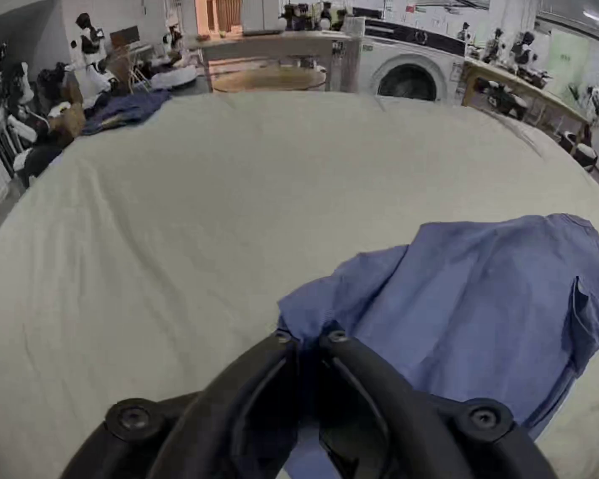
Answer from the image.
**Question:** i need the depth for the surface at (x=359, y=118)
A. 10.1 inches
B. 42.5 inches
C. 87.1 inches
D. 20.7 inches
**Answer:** D.

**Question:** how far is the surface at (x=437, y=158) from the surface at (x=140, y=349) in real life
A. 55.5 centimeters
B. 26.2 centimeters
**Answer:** A.

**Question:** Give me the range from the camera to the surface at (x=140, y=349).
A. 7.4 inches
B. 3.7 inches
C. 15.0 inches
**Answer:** A.

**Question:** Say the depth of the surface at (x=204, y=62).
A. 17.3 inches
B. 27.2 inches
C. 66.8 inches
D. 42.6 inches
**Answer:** D.

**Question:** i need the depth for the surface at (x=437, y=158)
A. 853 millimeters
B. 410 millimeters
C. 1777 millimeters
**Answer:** B.

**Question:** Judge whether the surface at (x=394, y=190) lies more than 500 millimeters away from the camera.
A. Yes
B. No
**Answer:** B.

